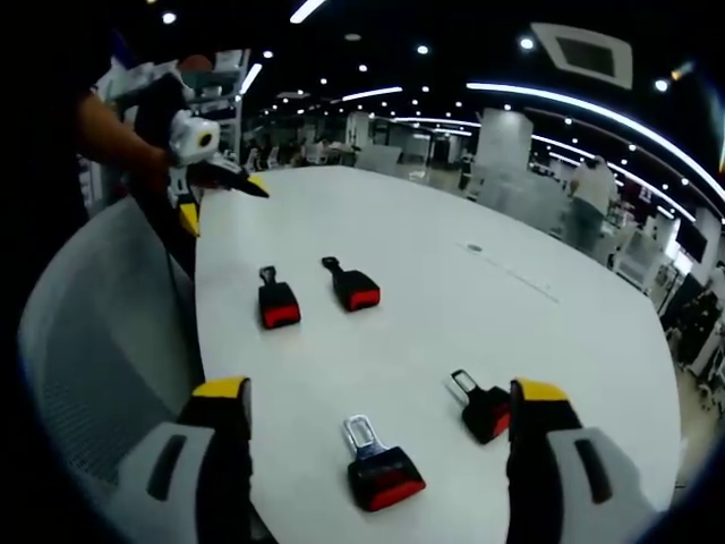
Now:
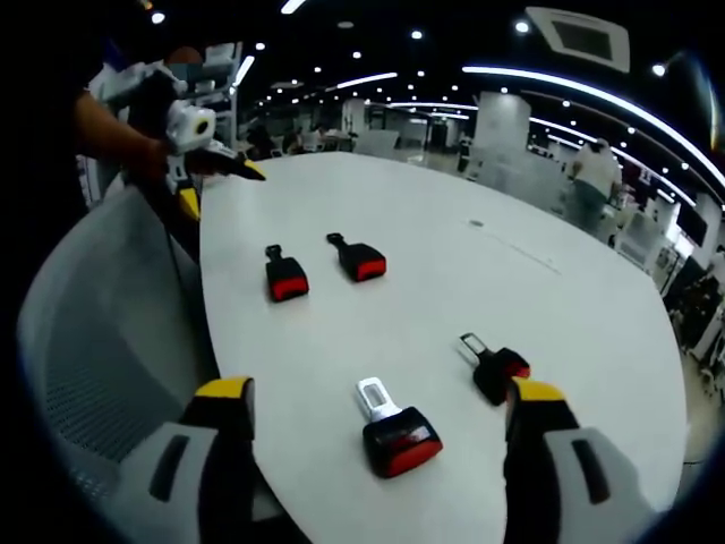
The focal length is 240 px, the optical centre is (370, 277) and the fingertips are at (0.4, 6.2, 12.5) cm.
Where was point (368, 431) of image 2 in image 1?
[353, 468]
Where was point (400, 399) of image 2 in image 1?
[386, 439]
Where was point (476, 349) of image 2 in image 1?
[466, 387]
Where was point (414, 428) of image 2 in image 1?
[398, 468]
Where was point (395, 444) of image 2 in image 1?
[379, 481]
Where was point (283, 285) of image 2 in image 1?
[275, 312]
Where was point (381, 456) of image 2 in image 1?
[364, 490]
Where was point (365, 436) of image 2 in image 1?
[350, 472]
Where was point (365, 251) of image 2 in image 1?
[359, 278]
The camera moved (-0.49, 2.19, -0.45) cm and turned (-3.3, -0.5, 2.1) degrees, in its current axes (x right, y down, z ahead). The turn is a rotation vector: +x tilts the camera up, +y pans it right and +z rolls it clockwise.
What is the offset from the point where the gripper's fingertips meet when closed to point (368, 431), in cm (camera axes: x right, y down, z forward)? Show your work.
Same point in image 1: (353, 468)
Lens distortion: too large to triangulate
Estimated depth ≈ 14.9 cm
Right of the camera ≈ -0.1 cm
Down from the camera ≈ 11.2 cm
Offset = (right, down, depth) − fingertips = (-0.1, 11.2, 14.9) − (0.4, 6.2, 12.5) = (-0.5, 5.0, 2.4) cm
Between the fingers? no
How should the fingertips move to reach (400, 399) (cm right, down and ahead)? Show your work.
Same point in image 1: (386, 439)
Lens distortion: too large to triangulate
Estimated depth ≈ 19.2 cm
Right of the camera ≈ 2.6 cm
Down from the camera ≈ 10.8 cm
Offset = (right, down, depth) − fingertips = (2.6, 10.8, 19.2) − (0.4, 6.2, 12.5) = (2.2, 4.6, 6.7) cm
Between the fingers? no
